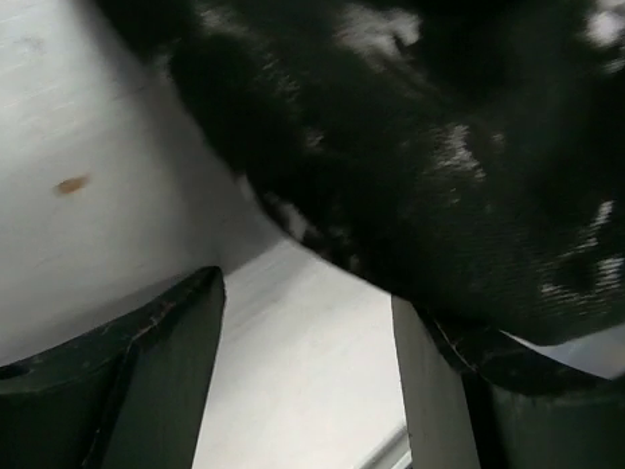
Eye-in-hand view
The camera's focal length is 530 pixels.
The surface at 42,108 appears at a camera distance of 10.2 cm.
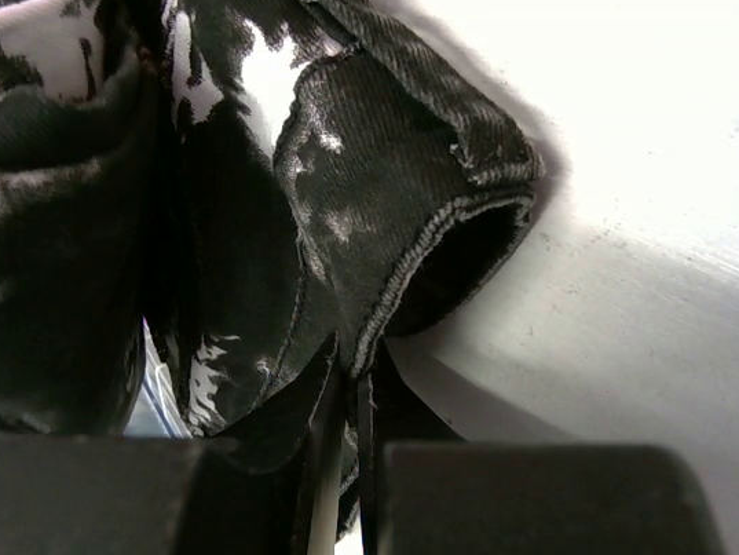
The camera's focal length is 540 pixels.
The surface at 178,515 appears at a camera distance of 3.1 cm.
